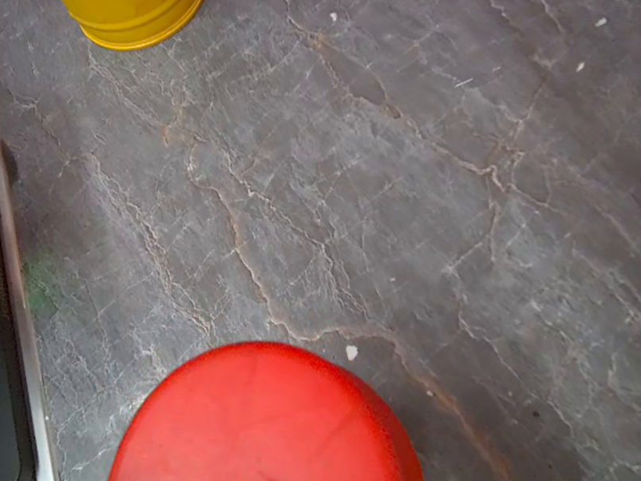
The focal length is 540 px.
Along the viewing direction, how far away is the spot at (120,264)?
Options: 28 centimetres | 55 centimetres | 208 centimetres | 107 centimetres
28 centimetres
Depth difference? the spot at (166,5) vs. the spot at (116,365).
Options: 20 centimetres | 7 centimetres | 12 centimetres
7 centimetres
In this picture, how far from the camera is the spot at (472,110)?
Options: 17 centimetres | 29 centimetres
29 centimetres
